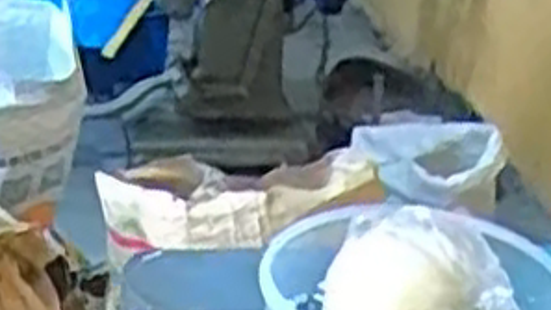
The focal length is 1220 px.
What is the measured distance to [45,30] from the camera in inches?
73.83

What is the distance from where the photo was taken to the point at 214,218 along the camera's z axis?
4.384ft

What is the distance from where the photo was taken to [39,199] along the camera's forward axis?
5.879ft

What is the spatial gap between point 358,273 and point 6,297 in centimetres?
88.9

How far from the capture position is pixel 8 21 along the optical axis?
5.930 feet

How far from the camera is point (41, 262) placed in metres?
1.43

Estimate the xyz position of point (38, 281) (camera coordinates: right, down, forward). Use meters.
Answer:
(-0.269, 0.143, 1.414)

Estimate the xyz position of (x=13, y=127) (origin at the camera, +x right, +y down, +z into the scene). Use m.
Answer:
(-0.340, -0.036, 1.626)

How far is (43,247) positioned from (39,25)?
0.54m

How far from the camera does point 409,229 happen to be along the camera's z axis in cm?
55.7

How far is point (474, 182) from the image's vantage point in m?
2.29

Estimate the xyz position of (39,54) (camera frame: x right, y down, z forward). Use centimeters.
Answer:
(-37.0, -15.8, 196.0)

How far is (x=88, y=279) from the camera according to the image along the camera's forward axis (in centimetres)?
159.9

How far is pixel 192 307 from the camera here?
2.183ft
